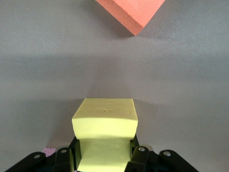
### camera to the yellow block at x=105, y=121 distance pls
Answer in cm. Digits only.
12.9

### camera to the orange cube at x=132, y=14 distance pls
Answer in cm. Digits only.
10.5

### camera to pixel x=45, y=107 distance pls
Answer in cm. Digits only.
18.9

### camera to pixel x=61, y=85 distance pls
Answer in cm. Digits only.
18.1

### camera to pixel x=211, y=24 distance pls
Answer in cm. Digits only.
15.9

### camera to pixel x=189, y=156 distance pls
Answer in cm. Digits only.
20.0

